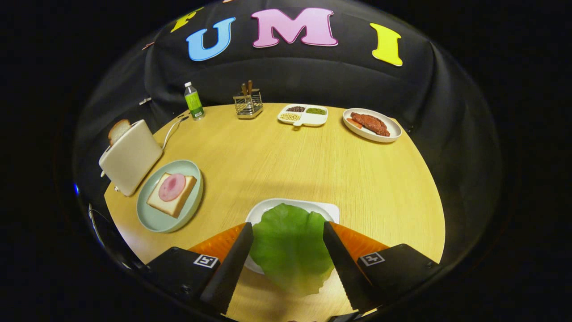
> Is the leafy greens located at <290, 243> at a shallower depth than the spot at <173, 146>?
yes
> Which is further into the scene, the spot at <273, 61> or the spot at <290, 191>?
spot at <273, 61>
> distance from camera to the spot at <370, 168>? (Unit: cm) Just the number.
29.6
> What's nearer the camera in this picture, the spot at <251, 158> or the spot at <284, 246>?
spot at <284, 246>
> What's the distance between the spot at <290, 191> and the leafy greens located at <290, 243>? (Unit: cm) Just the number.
12.3
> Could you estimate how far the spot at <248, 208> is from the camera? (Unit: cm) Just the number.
23.2
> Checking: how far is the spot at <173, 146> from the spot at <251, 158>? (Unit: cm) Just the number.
33.9
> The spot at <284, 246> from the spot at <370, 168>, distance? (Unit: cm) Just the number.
25.9
